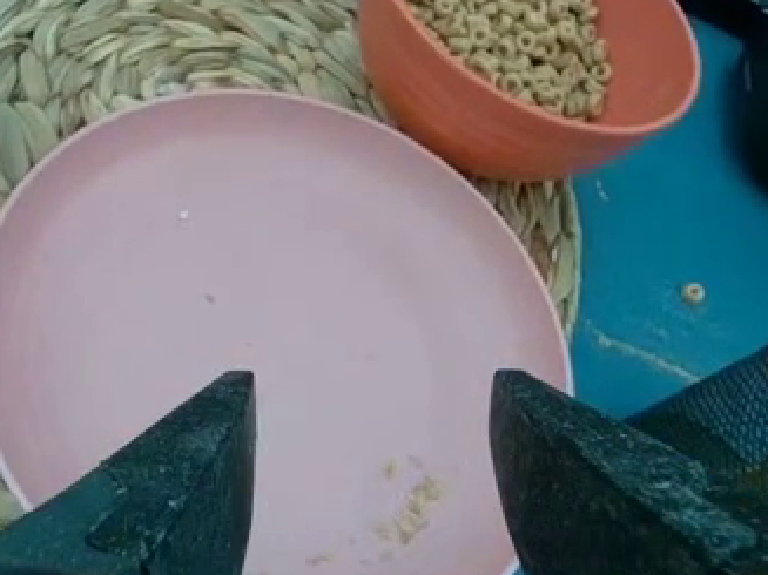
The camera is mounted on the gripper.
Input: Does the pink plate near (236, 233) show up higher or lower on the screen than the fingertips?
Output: The pink plate near (236, 233) is higher in the 2D image.
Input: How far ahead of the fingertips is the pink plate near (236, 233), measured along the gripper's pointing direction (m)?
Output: About 0.178 metres, forward only.
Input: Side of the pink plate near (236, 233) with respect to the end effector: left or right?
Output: Left, no doubt.
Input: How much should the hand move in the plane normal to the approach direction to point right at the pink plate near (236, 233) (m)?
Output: Shift 0.039 metres to the left and 0.024 metres down.
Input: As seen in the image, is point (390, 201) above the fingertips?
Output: Yes.
